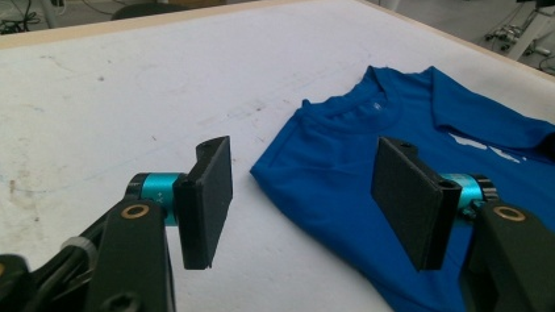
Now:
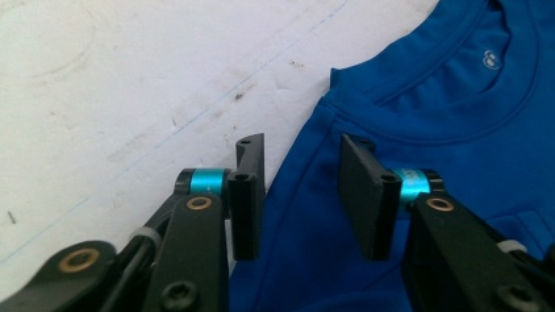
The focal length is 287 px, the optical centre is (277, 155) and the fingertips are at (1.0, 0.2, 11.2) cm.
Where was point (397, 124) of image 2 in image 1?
[332, 123]
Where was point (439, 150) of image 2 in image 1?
[352, 135]
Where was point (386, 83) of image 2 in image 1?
[328, 110]
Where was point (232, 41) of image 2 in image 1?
[255, 89]
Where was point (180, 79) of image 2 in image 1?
[231, 100]
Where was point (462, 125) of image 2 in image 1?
[362, 127]
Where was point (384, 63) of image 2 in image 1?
[328, 104]
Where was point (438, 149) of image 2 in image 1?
[351, 134]
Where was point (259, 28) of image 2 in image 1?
[269, 86]
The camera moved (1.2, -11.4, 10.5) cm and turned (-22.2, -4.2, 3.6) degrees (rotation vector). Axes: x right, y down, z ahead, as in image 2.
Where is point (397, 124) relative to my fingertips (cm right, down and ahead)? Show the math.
In image 1: (332, 123)
Lens distortion: small
Corrected for the turn = (332, 123) rotated by (22.2, 4.2, -3.6) degrees = (357, -8)
Shift in y = -8 − 124 = -132 px
Pixels from centre = -8 − 155 = -163 px
Depth = (focal length × move down − pixels from centre × move ahead) ÷ shift = (287 × (-11.4) − (-163) × 10.5) ÷ (-132) = (-3271.8 − (-1711.5)) ÷ (-132) = -1560.3 ÷ (-132) = 11.8 cm
Right of the camera = (x − centre x) × depth ÷ focal length = (397 − 277) × 11.8 ÷ 287 = 4.9 cm
Down from the camera = (y − centre y) × depth ÷ focal length = (124 − 155) × 11.8 ÷ 287 = -1.3 cm
From the fingertips = (right, down, depth) − fingertips = (4.9, -1.3, 11.8) − (1.0, 0.2, 11.2) = (3.9, -1.5, 0.6) cm
Between the fingers? maybe
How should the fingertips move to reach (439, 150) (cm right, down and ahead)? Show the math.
In image 1: (352, 135)
Lens distortion: small
Corrected for the turn = (352, 135) rotated by (22.2, 4.2, -3.6) degrees = (380, 5)
Shift in y = 5 − 150 = -145 px
Pixels from centre = 5 − 155 = -150 px
Depth = (focal length × move down − pixels from centre × move ahead) ÷ shift = (287 × (-11.4) − (-150) × 10.5) ÷ (-145) = (-3271.8 − (-1575)) ÷ (-145) = -1696.8 ÷ (-145) = 11.7 cm
Right of the camera = (x − centre x) × depth ÷ focal length = (439 − 277) × 11.7 ÷ 287 = 6.6 cm
Down from the camera = (y − centre y) × depth ÷ focal length = (150 − 155) × 11.7 ÷ 287 = -0.2 cm
From the fingertips = (right, down, depth) − fingertips = (6.6, -0.2, 11.7) − (1.0, 0.2, 11.2) = (5.6, -0.4, 0.5) cm
Between the fingers? no
